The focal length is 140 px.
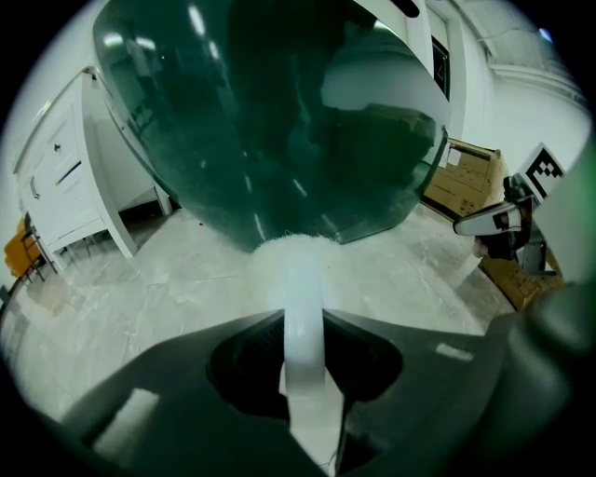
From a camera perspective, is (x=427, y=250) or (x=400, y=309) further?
(x=427, y=250)

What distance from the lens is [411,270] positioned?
358 mm

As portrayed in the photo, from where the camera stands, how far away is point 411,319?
9.58 inches

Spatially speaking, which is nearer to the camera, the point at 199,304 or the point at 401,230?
the point at 199,304

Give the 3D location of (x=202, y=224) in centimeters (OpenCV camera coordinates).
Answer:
(-43.4, -7.1, 55.2)

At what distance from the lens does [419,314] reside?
0.814 ft

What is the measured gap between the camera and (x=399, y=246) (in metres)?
0.452

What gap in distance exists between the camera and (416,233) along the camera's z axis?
52.7 cm

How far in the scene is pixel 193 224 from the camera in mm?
551

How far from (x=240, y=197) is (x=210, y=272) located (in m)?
0.246

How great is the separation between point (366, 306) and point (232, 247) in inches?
16.48

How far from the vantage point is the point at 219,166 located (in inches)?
6.77

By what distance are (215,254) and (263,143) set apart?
14.48 inches

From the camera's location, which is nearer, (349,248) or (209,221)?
(209,221)

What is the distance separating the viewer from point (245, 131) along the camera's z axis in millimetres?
147

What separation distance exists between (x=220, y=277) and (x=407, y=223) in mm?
813

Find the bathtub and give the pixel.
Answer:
(279, 121)

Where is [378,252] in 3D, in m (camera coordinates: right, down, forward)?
(0.256, 0.037, 0.427)
